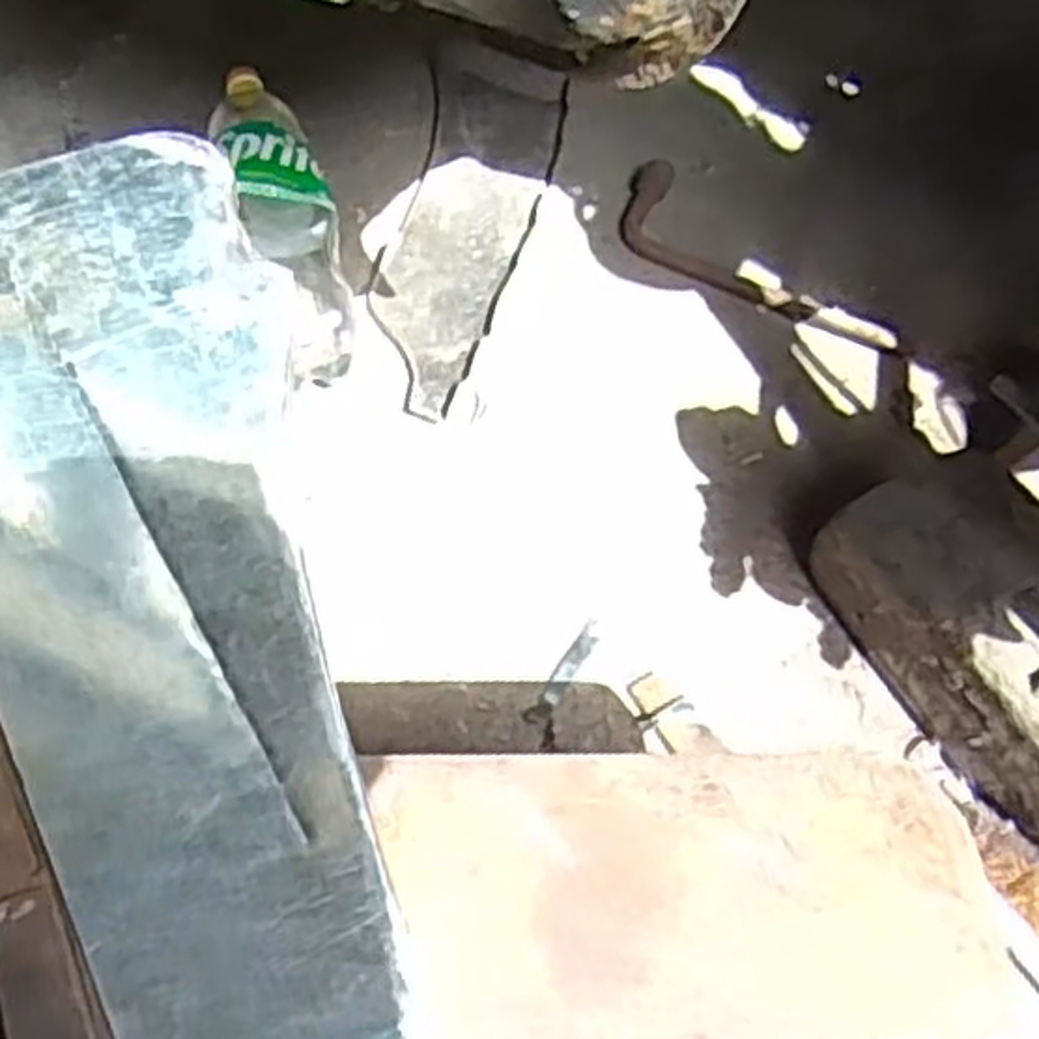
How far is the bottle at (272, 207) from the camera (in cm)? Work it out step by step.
Endpoints: (234, 66), (347, 372)
Actual size ≈ 26.4 cm
Size in the image = √((347 - 234)² + (372 - 66)²) = 326 px
Focal length ≈ 1180 px
Distance from the camera = focal length · actual size / size in the image = 1180 · 26.4 / 326 = 95.6 cm
